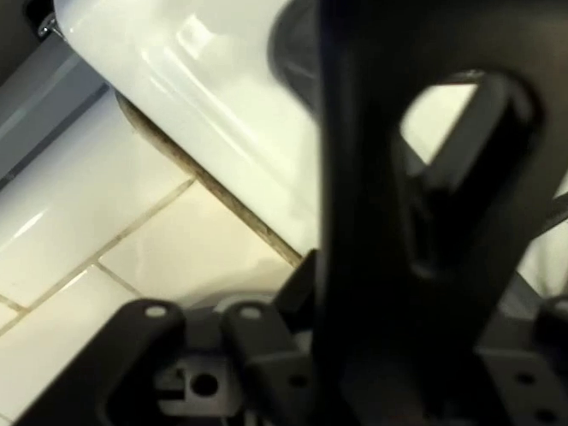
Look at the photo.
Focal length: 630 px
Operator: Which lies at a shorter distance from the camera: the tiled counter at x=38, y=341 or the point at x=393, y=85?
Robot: point at x=393, y=85
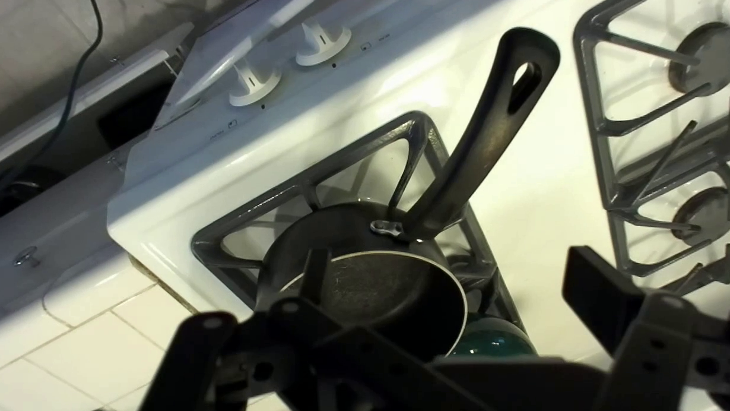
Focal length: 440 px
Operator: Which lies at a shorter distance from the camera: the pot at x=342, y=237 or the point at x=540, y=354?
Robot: pot at x=342, y=237
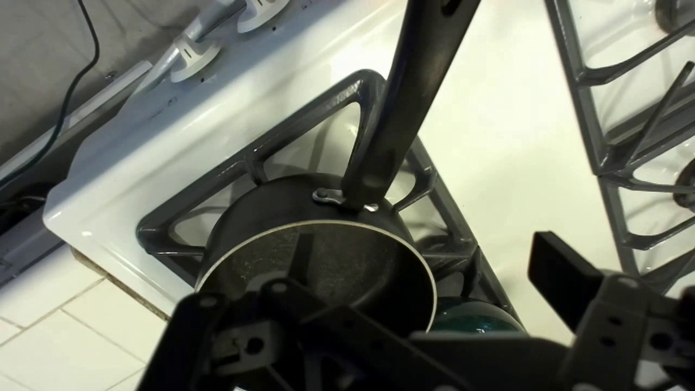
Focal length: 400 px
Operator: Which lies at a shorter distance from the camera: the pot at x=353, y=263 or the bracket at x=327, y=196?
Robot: bracket
